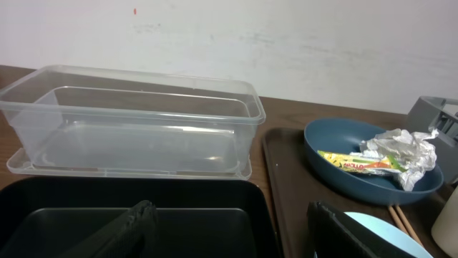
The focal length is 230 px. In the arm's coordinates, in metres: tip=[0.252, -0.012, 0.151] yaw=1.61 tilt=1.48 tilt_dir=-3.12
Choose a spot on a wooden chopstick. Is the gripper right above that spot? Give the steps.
Wooden chopstick: at (399, 221)
Spot straight below the gripper: below the picture
Gap right in the picture ≈ 0.254 m
Gap up in the picture ≈ 0.136 m
Picture right, in the arm's axes = (cos(yaw), sin(yaw)) = (cos(1.61), sin(1.61)) = (-0.039, 0.999)
Picture up, in the arm's axes = (-sin(yaw), cos(yaw)) = (-0.999, -0.039)
Move = gap right · picture right + gap up · picture up = 0.254 · (-0.039, 0.999) + 0.136 · (-0.999, -0.039) = (-0.146, 0.248) m
Goal = tip + move = (0.252, -0.012) + (-0.146, 0.248) = (0.106, 0.236) m
Length of the move = √((-0.146)² + 0.248²) = 0.288 m
Lined up (within 0.02 m)? 0.288 ≥ 0.02, so no
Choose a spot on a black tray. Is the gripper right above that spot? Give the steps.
Black tray: at (213, 225)
Spot straight below the gripper: below the picture
Gap right in the picture ≈ 0.006 m
Gap up in the picture ≈ 0.109 m
Picture right, in the arm's axes = (cos(yaw), sin(yaw)) = (cos(1.61), sin(1.61)) = (-0.039, 0.999)
Picture up, in the arm's axes = (-sin(yaw), cos(yaw)) = (-0.999, -0.039)
Move = gap right · picture right + gap up · picture up = 0.006 · (-0.039, 0.999) + 0.109 · (-0.999, -0.039) = (-0.109, 0.002) m
Goal = tip + move = (0.252, -0.012) + (-0.109, 0.002) = (0.143, -0.010) m
Length of the move = √((-0.109)² + 0.002²) = 0.109 m
Lined up (within 0.02 m)? 0.109 ≥ 0.02, so no
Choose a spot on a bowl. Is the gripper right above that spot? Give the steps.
Bowl: at (334, 135)
Spot straight below the gripper: below the picture
Gap right in the picture ≈ 0.226 m
Gap up in the picture ≈ 0.316 m
Picture right, in the arm's axes = (cos(yaw), sin(yaw)) = (cos(1.61), sin(1.61)) = (-0.039, 0.999)
Picture up, in the arm's axes = (-sin(yaw), cos(yaw)) = (-0.999, -0.039)
Move = gap right · picture right + gap up · picture up = 0.226 · (-0.039, 0.999) + 0.316 · (-0.999, -0.039) = (-0.324, 0.213) m
Goal = tip + move = (0.252, -0.012) + (-0.324, 0.213) = (-0.072, 0.201) m
Length of the move = √((-0.324)² + 0.213²) = 0.388 m
Lined up (within 0.02 m)? 0.388 ≥ 0.02, so no
